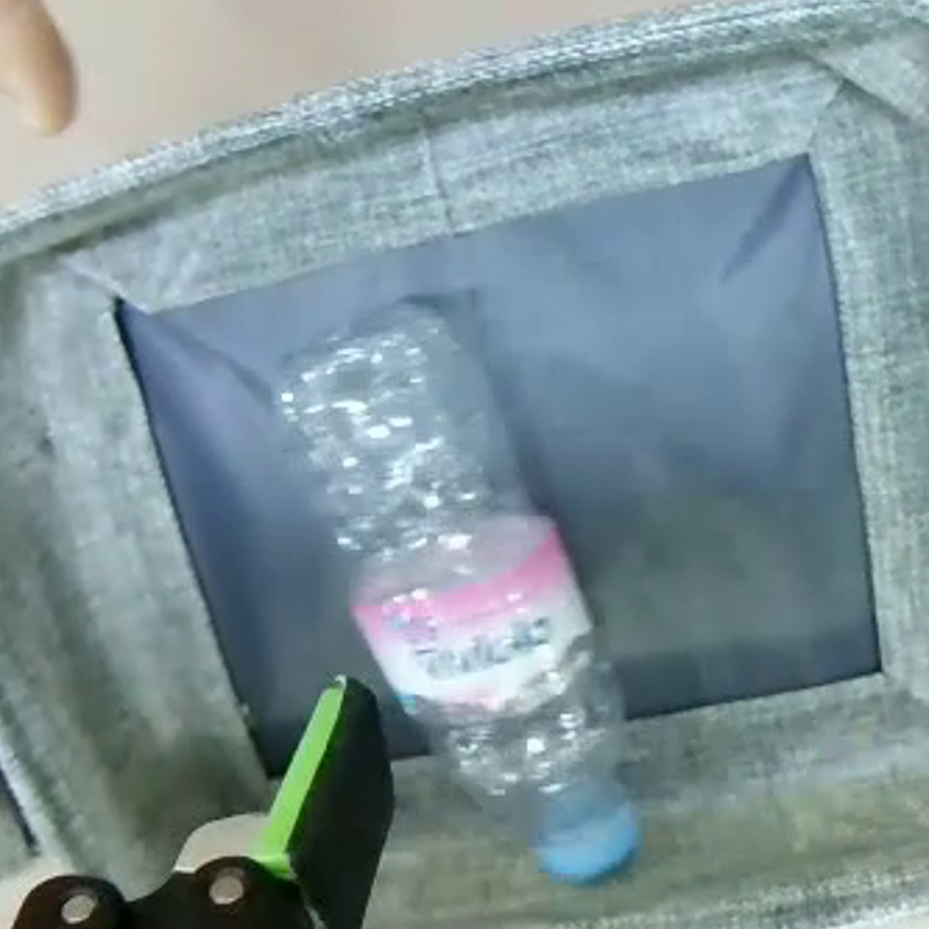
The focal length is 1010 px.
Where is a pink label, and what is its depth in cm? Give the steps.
Pixel: (467, 643)
Opposite edges: (387, 674), (578, 589)
Apparent size = sqrt((578 - 387)^2 + (674 - 589)^2) = 209 px
Actual size ≈ 5.6 cm
Depth = focal length * actual size / apparent size = 1010 * 5.6 / 209 = 27.1 cm
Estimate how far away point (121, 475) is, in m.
0.29
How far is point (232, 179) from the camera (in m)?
0.25
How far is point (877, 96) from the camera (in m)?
0.24
